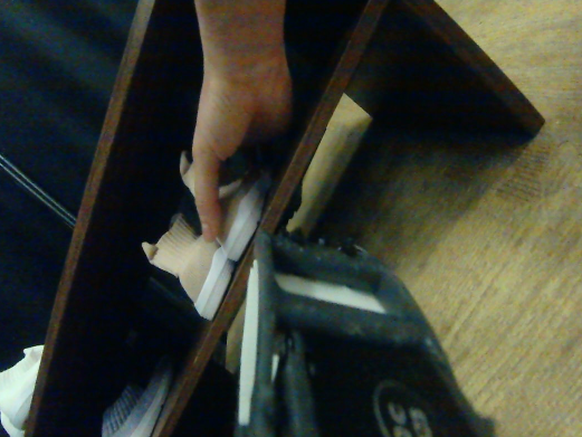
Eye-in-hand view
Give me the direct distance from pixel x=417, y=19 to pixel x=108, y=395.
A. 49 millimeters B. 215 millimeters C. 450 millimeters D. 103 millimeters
C

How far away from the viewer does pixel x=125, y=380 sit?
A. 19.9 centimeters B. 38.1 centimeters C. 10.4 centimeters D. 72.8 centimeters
B

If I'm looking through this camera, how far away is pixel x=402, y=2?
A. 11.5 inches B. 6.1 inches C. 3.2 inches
B

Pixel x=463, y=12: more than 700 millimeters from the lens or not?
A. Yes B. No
B

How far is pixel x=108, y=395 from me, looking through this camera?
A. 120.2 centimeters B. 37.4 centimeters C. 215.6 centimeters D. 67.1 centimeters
B

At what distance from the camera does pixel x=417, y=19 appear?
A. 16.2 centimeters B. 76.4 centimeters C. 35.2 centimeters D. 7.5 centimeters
A

